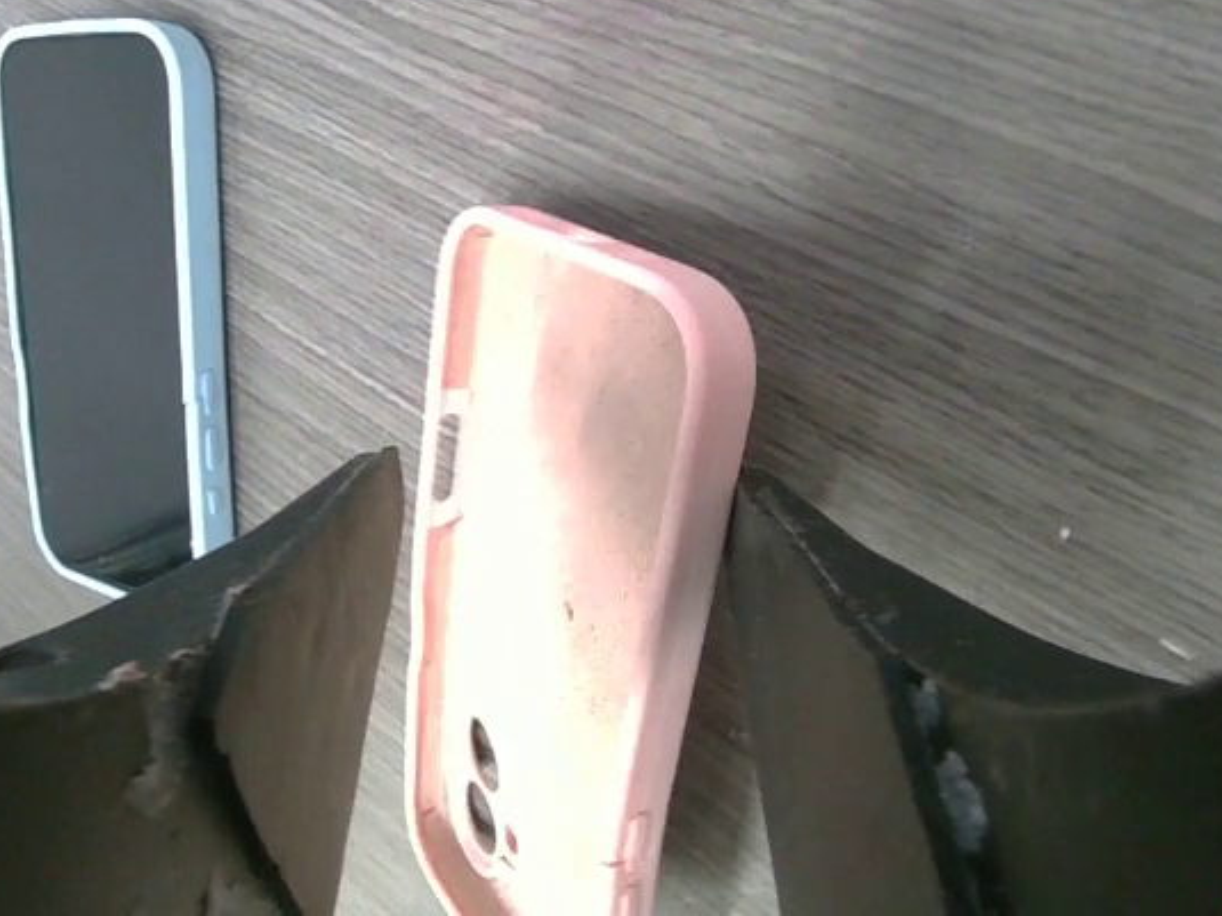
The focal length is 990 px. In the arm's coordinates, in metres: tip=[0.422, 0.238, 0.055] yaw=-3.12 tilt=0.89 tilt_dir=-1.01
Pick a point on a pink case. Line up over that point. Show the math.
Pink case: at (590, 384)
Where the gripper would land: (612, 461)
Offset right in the image ~ -0.007 m
Offset up in the image ~ 0.012 m
Image right, in the arm's axes = (cos(yaw), sin(yaw)) = (cos(-3.12), sin(-3.12)) = (-1.000, -0.022)
Image up, in the arm's axes = (-sin(yaw), cos(yaw)) = (0.022, -1.000)
Move = offset right * image right + offset up * image up = -0.007 * (-1.000, -0.022) + 0.012 * (0.022, -1.000) = (0.007, -0.012) m
Goal = tip + move = (0.422, 0.238) + (0.007, -0.012) = (0.429, 0.226) m
Distance to move = sqrt(0.007**2 + (-0.012)**2) = 0.014 m
Already lined up (within 0.02 m)? 0.014 < 0.02, so yes
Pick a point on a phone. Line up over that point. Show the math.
Phone: at (106, 92)
Where the gripper would land: (612, 461)
Offset right in the image ~ -0.149 m
Offset up in the image ~ 0.070 m
Image right, in the arm's axes = (cos(yaw), sin(yaw)) = (cos(-3.12), sin(-3.12)) = (-1.000, -0.022)
Image up, in the arm's axes = (-sin(yaw), cos(yaw)) = (0.022, -1.000)
Move = offset right * image right + offset up * image up = -0.149 * (-1.000, -0.022) + 0.070 * (0.022, -1.000) = (0.151, -0.067) m
Goal = tip + move = (0.422, 0.238) + (0.151, -0.067) = (0.573, 0.171) m
Distance to move = sqrt(0.151**2 + (-0.067)**2) = 0.165 m
Already lined up (within 0.02 m)? 0.165 >= 0.02, so no
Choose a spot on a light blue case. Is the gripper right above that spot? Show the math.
Light blue case: at (186, 60)
Where the gripper would land: (612, 461)
Offset right in the image ~ -0.120 m
Offset up in the image ~ 0.076 m
Image right, in the arm's axes = (cos(yaw), sin(yaw)) = (cos(-3.12), sin(-3.12)) = (-1.000, -0.022)
Image up, in the arm's axes = (-sin(yaw), cos(yaw)) = (0.022, -1.000)
Move = offset right * image right + offset up * image up = -0.120 * (-1.000, -0.022) + 0.076 * (0.022, -1.000) = (0.122, -0.073) m
Goal = tip + move = (0.422, 0.238) + (0.122, -0.073) = (0.544, 0.165) m
Distance to move = sqrt(0.122**2 + (-0.073)**2) = 0.142 m
Lined up (within 0.02 m)? 0.142 >= 0.02, so no
